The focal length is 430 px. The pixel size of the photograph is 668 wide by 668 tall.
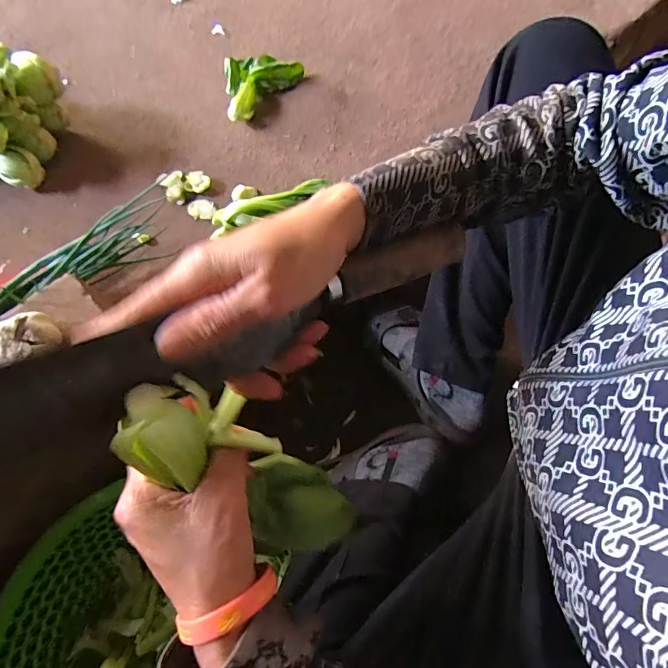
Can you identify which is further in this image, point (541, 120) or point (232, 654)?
point (541, 120)

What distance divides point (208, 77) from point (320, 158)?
0.823ft

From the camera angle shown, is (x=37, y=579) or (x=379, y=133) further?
(x=379, y=133)

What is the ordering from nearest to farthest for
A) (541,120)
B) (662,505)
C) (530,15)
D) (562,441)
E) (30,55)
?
(662,505) → (562,441) → (541,120) → (30,55) → (530,15)

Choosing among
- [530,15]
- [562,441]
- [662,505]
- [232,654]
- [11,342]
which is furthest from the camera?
[530,15]

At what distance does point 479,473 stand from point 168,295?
0.49 meters

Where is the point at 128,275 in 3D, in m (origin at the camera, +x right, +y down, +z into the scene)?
(-0.268, -0.077, 0.557)

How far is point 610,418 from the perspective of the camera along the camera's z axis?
21.7cm

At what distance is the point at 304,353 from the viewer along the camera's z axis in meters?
0.27

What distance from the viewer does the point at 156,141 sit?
65.0 centimetres

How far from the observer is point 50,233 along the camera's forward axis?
0.59 m

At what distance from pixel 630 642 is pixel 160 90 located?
81.7 centimetres

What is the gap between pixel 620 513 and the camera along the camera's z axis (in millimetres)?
198

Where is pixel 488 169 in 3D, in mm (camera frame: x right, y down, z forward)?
(102, -109, 282)

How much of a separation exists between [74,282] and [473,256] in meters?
0.42

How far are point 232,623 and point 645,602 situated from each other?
0.19m

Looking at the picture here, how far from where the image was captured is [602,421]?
0.22m

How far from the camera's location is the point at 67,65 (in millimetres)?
713

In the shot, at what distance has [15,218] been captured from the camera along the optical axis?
0.60 metres

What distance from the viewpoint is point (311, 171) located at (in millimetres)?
613

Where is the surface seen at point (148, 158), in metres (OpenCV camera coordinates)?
(-0.280, -0.264, 0.644)

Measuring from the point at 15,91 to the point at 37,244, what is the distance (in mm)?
194

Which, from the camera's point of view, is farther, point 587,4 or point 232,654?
point 587,4
